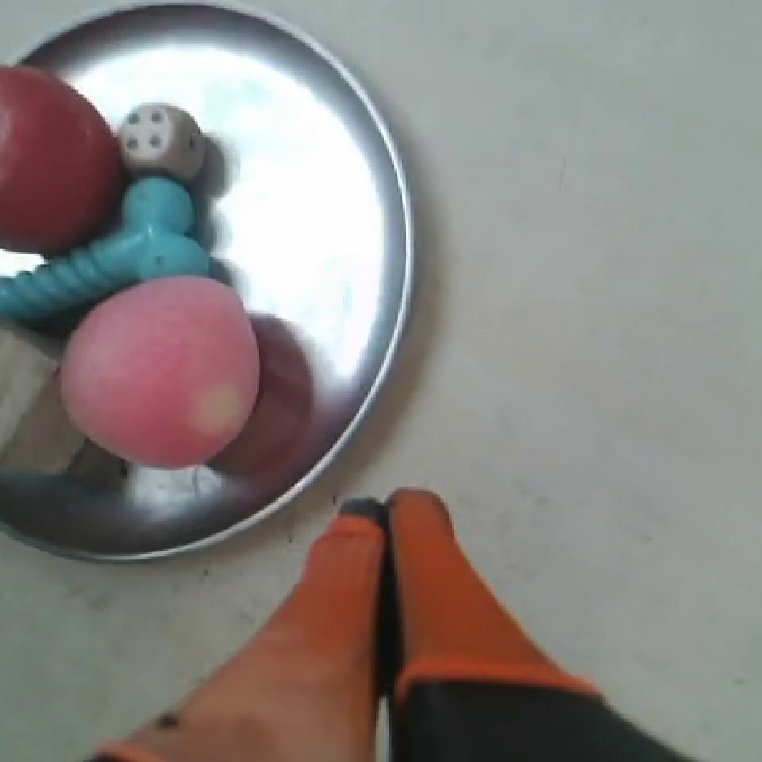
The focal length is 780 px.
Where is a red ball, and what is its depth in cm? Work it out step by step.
Location: (162, 361)
Opposite edges: (62, 394), (258, 355)
Span in pixels = sqrt((258 - 62)**2 + (394 - 355)**2) = 200 px
True span ~ 7.4 cm
Depth = focal length * true span / span in pixels = 780 * 7.4 / 200 = 28.9 cm
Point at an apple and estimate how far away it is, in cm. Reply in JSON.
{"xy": [18, 154], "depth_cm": 32.2}
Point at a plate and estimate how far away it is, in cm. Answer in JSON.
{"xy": [307, 210], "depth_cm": 35.9}
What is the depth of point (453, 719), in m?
0.064
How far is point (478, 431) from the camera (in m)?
0.332
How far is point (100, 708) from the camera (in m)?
0.345
